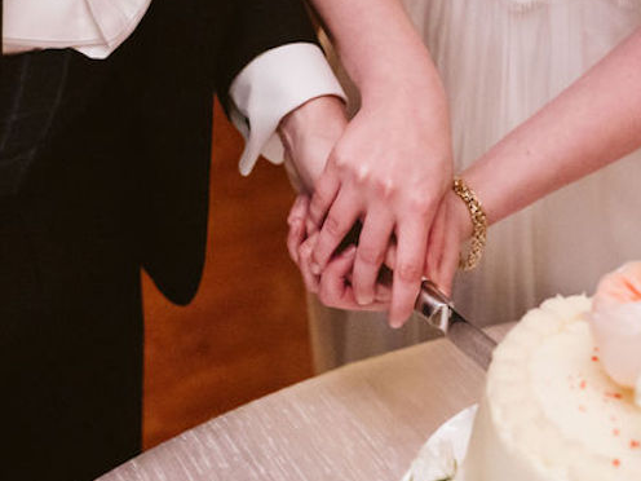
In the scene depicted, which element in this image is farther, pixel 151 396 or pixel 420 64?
pixel 151 396

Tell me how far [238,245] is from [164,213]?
1967 millimetres

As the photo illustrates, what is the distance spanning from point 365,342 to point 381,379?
1.41 feet

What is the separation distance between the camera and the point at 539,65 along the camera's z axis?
1.65 m

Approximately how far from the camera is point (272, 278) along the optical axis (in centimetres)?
335

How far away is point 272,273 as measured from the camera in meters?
3.36

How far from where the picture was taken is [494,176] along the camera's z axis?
1410 mm

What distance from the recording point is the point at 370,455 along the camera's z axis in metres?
1.30

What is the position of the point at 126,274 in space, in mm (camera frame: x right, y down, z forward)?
(-218, 38, 1543)

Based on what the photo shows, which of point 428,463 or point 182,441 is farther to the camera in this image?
point 182,441

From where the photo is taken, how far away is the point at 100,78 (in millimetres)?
1328

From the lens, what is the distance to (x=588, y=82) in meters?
1.42

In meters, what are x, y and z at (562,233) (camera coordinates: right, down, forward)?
(0.31, -0.01, 1.72)

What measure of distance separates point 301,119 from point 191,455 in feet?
1.15

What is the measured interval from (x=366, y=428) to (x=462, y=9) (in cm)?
58

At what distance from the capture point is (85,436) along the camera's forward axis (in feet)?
5.27

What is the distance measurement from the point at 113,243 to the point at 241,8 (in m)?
0.30

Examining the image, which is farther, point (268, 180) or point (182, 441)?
point (268, 180)

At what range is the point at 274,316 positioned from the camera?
3.21 meters

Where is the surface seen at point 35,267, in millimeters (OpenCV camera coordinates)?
(-287, 26, 1390)

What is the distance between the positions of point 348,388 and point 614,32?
0.56m

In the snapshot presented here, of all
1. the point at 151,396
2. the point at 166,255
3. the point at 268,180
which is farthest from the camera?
the point at 268,180

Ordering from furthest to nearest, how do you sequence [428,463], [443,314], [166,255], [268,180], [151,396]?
[268,180]
[151,396]
[166,255]
[443,314]
[428,463]
